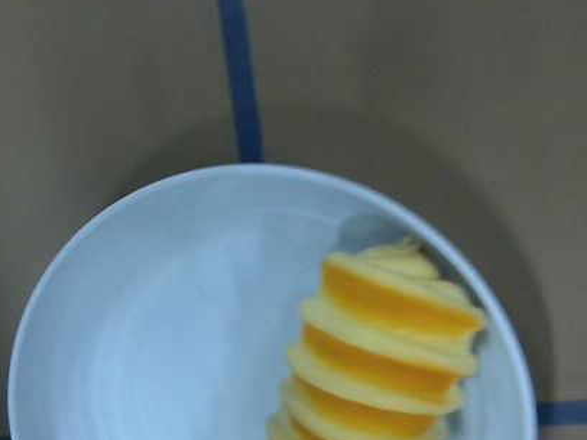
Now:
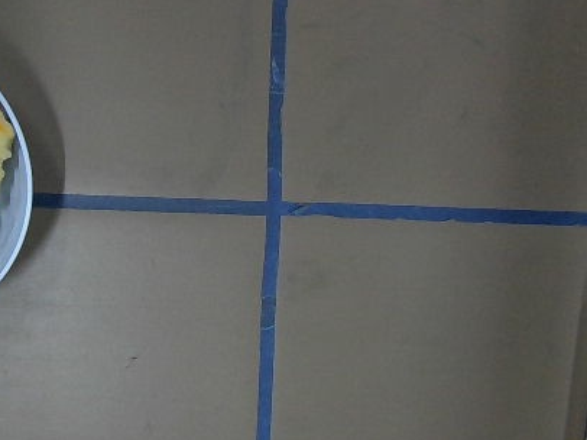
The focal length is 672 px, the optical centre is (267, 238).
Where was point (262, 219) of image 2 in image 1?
out of view
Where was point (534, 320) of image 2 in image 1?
out of view
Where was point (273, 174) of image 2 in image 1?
out of view
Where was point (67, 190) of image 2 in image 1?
[563, 397]
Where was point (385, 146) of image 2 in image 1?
out of view
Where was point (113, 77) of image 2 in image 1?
out of view
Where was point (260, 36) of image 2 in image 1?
out of view
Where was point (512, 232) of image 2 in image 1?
out of view
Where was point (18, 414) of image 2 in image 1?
out of view
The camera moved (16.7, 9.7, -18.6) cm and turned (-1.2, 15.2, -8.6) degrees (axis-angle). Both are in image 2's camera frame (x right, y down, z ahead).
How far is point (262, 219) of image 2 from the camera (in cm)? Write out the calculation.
In image 1: out of view, so can't triangulate
Depth by eye: about 45.8 cm
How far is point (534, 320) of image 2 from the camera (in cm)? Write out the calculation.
In image 1: out of view, so can't triangulate
Depth by eye: about 47.2 cm
